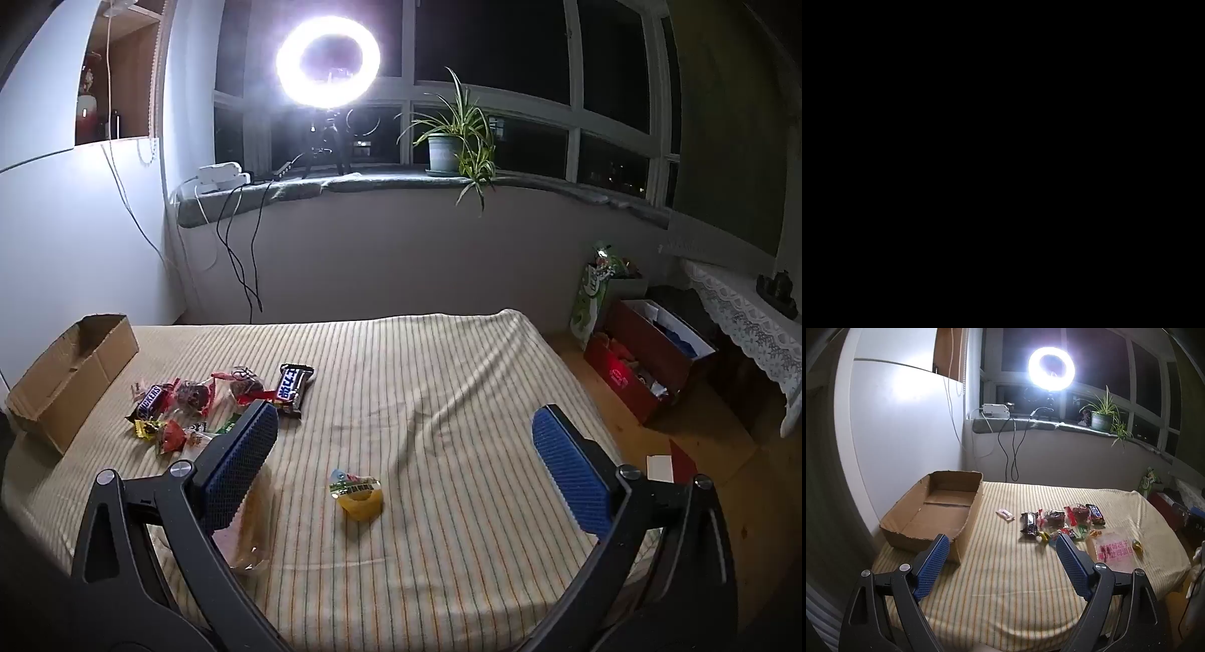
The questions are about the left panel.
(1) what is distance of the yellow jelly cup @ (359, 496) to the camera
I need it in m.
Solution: Around 0.202 metres
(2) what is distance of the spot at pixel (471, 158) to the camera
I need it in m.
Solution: Around 0.560 metres
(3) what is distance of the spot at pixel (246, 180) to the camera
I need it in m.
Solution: Around 0.703 metres
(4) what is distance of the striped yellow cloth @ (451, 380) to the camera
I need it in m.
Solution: Around 0.344 metres
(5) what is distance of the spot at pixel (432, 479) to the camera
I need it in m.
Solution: Around 0.231 metres
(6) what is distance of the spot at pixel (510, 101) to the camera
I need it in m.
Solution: Around 1.183 metres
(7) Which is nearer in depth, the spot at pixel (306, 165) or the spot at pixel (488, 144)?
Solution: The spot at pixel (488, 144)
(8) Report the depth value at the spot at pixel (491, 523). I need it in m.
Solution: Around 0.193 metres
